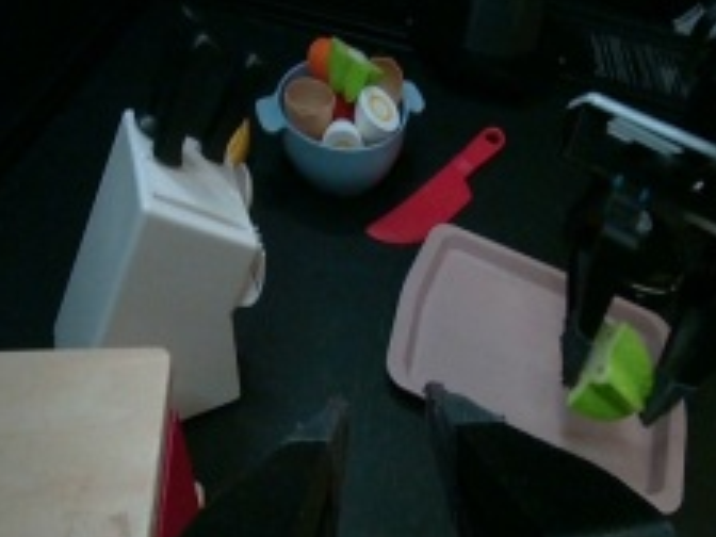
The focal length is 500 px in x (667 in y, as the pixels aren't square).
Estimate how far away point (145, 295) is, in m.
0.241
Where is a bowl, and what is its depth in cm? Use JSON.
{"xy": [340, 171], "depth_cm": 39.5}
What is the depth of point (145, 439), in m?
0.189
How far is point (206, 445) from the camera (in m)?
0.306
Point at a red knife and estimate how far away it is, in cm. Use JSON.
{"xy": [445, 193], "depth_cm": 44.8}
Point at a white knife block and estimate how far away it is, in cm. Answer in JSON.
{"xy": [164, 257], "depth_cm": 23.5}
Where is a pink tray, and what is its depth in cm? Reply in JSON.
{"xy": [477, 318], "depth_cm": 38.1}
